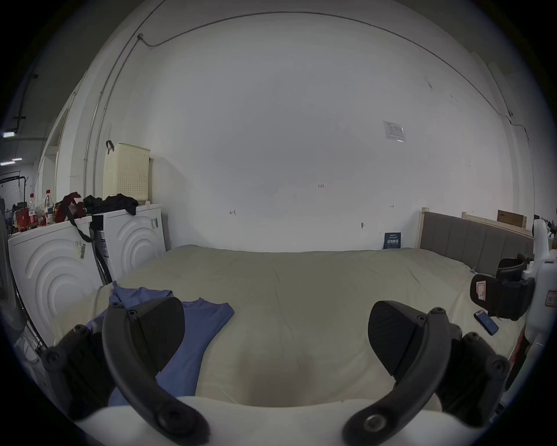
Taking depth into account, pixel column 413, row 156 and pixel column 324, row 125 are 84.2 cm apart.
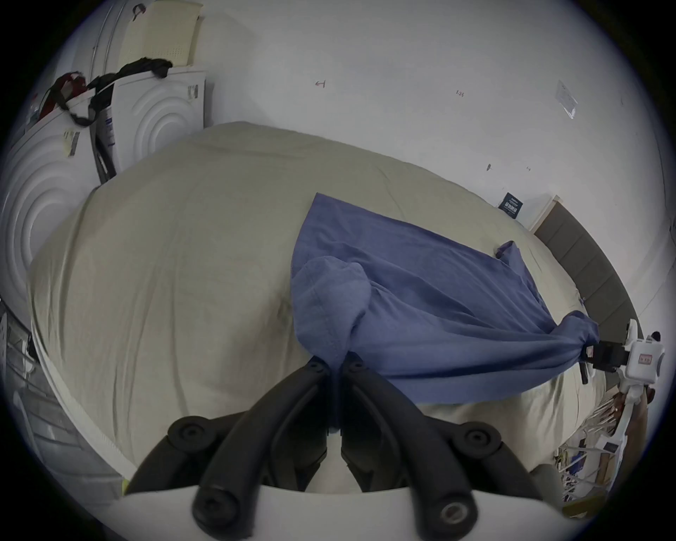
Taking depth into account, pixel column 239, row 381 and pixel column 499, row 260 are 52.9 cm apart.
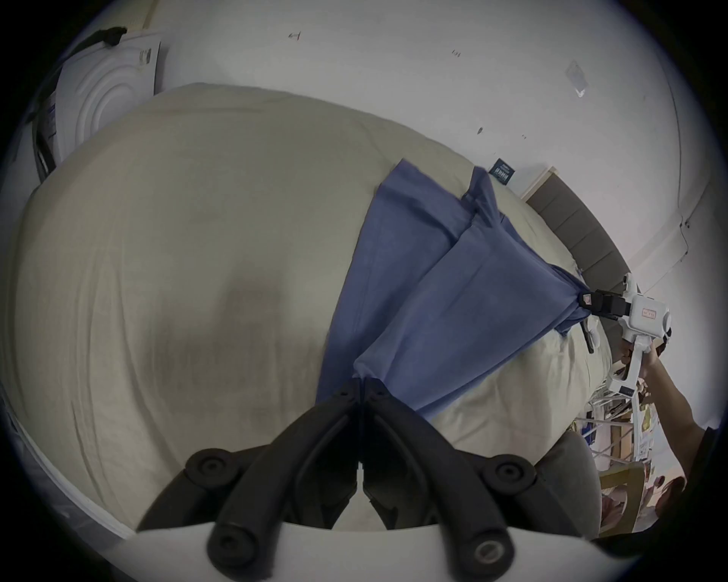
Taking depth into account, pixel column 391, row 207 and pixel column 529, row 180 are 145.3 cm apart.
